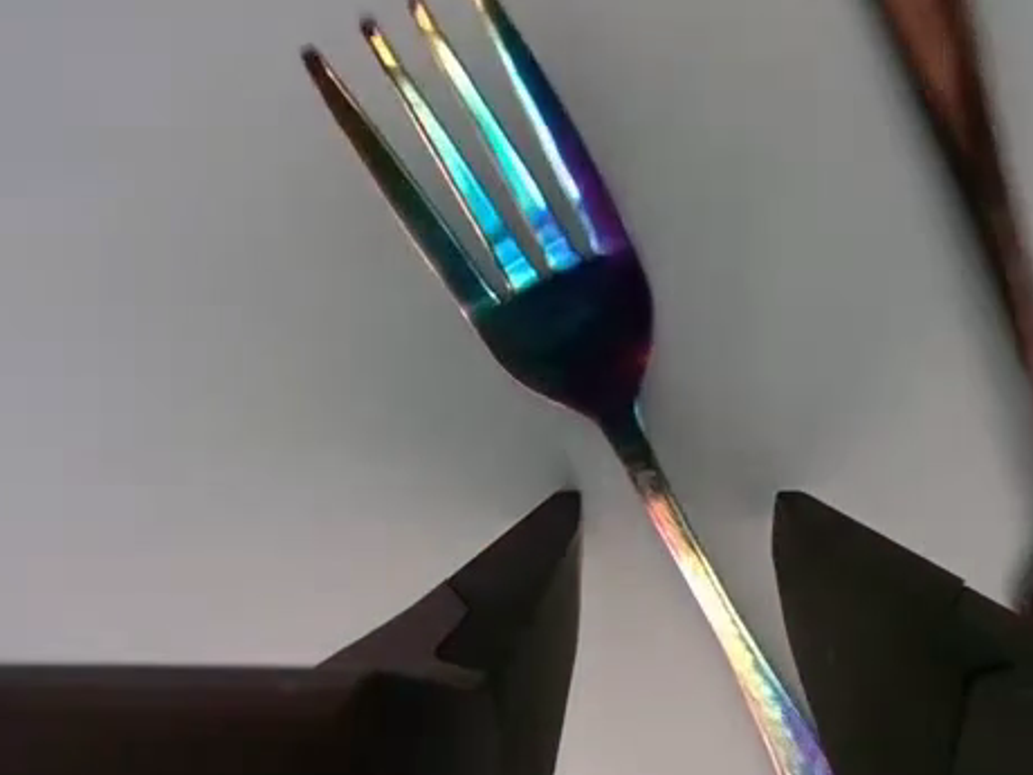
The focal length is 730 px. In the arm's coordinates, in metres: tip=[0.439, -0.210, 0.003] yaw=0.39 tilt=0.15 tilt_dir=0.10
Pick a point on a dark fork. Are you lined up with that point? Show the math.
Dark fork: pixel (560, 320)
Spot straight below the gripper: (672, 512)
Gap right in the picture ≈ -0.016 m
Gap up in the picture ≈ 0.032 m
Picture right, in the arm's axes = (cos(yaw), sin(yaw)) = (cos(0.39), sin(0.39)) = (0.925, 0.380)
Picture up, in the arm's axes = (-sin(yaw), cos(yaw)) = (-0.380, 0.925)
Move = gap right × picture right + gap up × picture up = -0.016 × (0.925, 0.380) + 0.032 × (-0.380, 0.925) = (-0.027, 0.024) m
New position = tip + move = (0.439, -0.210) + (-0.027, 0.024) = (0.412, -0.186) m
Distance to move = √((-0.027)² + 0.024²) = 0.036 m
Lined up (within 0.02 m)? 0.036 ≥ 0.02, so no
